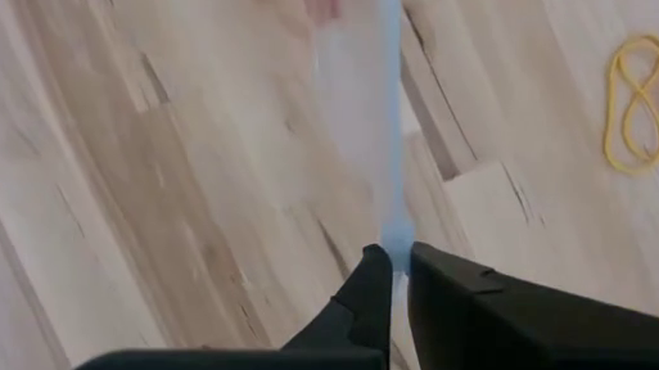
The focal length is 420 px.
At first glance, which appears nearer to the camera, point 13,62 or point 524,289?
point 524,289

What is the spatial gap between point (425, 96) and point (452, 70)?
21 mm

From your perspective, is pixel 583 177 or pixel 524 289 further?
pixel 583 177

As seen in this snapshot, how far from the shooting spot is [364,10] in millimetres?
220

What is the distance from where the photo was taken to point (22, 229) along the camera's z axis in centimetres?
22.6

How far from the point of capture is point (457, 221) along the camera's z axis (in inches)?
8.77

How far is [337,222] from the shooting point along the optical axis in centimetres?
22.4

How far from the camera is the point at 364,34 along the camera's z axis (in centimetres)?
22.0

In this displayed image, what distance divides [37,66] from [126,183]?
0.245 ft

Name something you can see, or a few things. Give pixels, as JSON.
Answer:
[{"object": "yellow rubber band", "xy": [641, 102]}]

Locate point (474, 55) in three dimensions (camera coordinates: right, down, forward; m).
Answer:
(0.079, -0.070, 0.220)

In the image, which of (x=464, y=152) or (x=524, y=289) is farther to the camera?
(x=464, y=152)

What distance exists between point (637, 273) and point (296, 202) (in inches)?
7.71

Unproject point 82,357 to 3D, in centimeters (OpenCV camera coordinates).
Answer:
(-13.1, 9.2, 22.7)

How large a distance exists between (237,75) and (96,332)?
0.510 feet

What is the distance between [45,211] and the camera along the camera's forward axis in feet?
0.739

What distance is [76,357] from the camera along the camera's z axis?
0.227 meters

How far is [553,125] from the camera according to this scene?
0.725 feet
